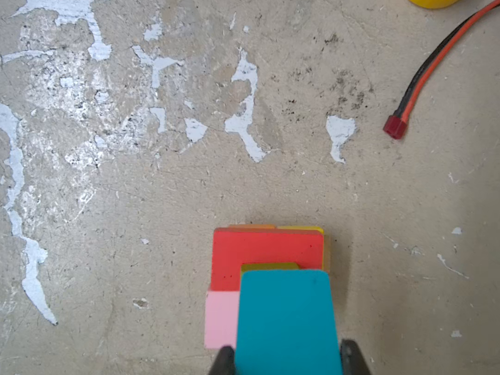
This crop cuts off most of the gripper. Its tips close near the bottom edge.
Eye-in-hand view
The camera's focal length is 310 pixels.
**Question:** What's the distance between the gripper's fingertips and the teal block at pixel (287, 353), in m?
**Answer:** Around 0.012 m.

